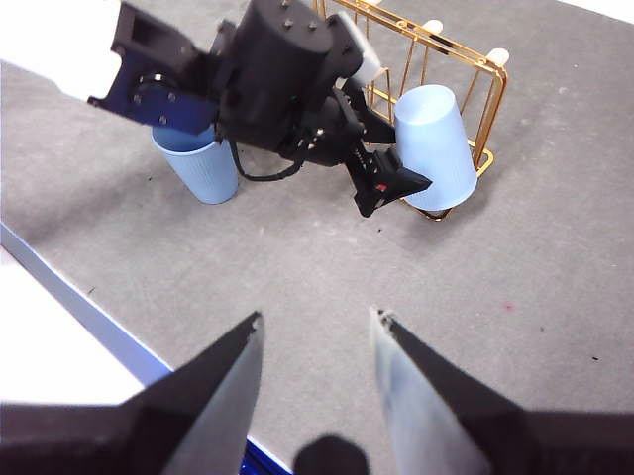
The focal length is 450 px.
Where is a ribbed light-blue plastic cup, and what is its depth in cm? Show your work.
Pixel: (432, 147)
Endpoints: (423, 86), (444, 209)
Size in the image = √((444 - 423)² + (209 - 86)²) = 125 px
Real size ≈ 12.3 cm
Distance = focal length × real size / size in the image = 450 × 12.3 / 125 = 44.3 cm
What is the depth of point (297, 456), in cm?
38.5
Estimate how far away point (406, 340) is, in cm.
11.0
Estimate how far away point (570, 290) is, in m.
0.467
